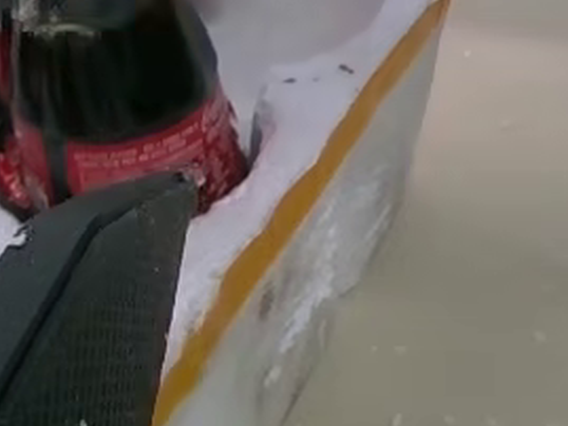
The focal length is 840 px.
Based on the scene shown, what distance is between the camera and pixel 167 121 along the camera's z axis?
7.55 inches

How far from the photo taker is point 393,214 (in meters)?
0.31

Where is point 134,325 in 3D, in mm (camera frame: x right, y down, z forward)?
(-14, 11, 86)

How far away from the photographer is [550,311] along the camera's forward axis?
283 mm

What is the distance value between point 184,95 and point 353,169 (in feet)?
0.20

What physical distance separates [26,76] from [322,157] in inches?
2.72

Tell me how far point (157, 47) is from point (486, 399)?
0.501 feet

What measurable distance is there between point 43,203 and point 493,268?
0.16m

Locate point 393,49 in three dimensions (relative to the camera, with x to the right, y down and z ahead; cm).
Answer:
(3.1, -4.7, 23.4)

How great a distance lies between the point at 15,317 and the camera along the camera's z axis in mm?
70

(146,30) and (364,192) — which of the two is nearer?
(146,30)

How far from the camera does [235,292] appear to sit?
187 millimetres

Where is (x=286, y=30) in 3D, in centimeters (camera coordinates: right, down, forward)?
(0.1, -6.0, 27.0)

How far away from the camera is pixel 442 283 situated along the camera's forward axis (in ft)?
0.97

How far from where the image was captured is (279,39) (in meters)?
0.27

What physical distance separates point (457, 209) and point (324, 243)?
101 millimetres

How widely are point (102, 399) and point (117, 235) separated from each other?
15 mm

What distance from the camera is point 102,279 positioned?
0.08 meters

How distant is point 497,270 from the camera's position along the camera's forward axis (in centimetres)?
29.6
